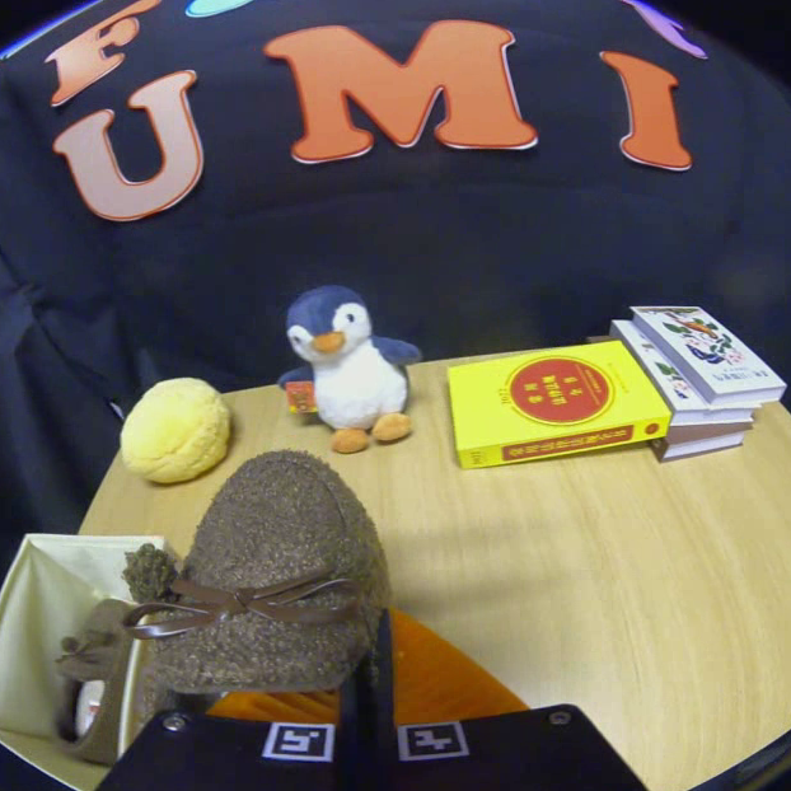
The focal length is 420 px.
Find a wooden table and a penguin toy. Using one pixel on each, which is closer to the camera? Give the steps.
Wooden table: at (625, 567), depth ≈ 35.6 cm
Penguin toy: at (349, 369), depth ≈ 50.6 cm
Compare the depths: 35.6 < 50.6
Closer to the camera: wooden table
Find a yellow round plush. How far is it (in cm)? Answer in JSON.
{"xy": [176, 427], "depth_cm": 50.0}
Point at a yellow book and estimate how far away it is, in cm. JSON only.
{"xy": [555, 405], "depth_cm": 47.9}
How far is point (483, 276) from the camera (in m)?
0.611
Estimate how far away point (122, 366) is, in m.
0.847
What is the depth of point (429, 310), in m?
0.675
